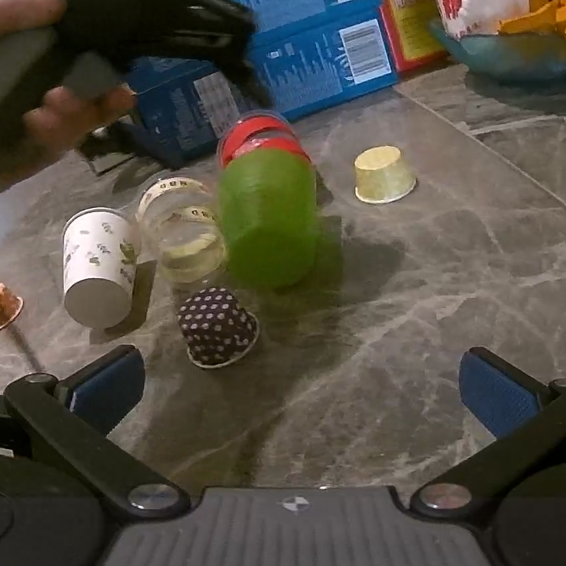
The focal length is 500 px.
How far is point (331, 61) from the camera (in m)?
0.550
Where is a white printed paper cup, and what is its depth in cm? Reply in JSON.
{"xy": [97, 265], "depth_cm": 33.4}
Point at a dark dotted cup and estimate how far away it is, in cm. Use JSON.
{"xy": [217, 327], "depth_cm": 27.7}
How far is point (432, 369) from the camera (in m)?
0.237
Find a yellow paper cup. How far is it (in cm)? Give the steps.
Pixel: (384, 175)
Edge pixels: (354, 175), (414, 173)
Apparent span = sqrt((414 - 354)^2 + (175 - 173)^2) = 60 px
True span ≈ 4.6 cm
Depth = focal length * true span / apparent span = 500 * 4.6 / 60 = 38.3 cm
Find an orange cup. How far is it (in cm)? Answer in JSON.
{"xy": [1, 307], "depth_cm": 40.9}
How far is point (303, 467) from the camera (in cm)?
21.4
